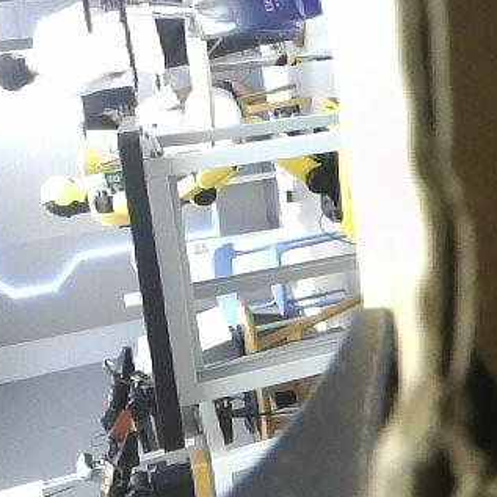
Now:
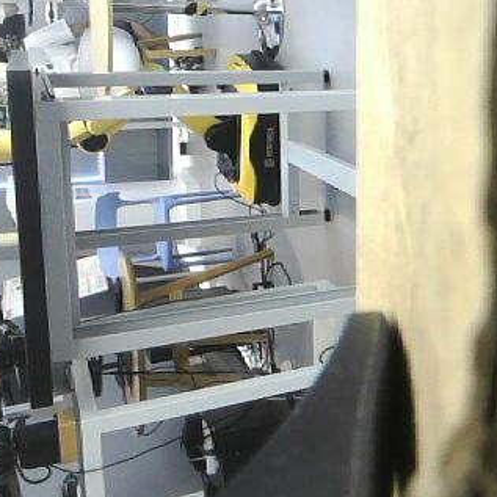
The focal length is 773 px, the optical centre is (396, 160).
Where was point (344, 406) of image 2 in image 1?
on the gripper
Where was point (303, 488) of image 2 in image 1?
on the gripper
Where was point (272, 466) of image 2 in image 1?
on the gripper
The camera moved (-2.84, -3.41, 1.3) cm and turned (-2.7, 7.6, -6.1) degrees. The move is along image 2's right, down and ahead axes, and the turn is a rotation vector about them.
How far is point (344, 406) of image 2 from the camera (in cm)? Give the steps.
Same point in image 1: it moves with the camera, so can't triangulate
Depth ~ 8.7 cm
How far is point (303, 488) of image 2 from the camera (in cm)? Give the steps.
Same point in image 1: it moves with the camera, so can't triangulate
Depth ~ 7.1 cm
